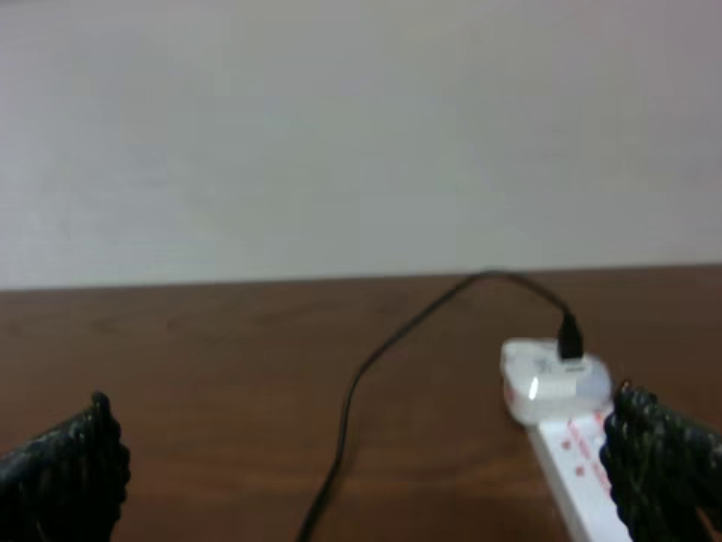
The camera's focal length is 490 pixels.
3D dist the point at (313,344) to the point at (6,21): 49.7 cm
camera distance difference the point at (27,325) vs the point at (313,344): 9.4 cm
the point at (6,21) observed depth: 53.5 cm
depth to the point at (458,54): 54.4 cm
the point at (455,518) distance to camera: 30.7 cm
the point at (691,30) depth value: 52.9 cm
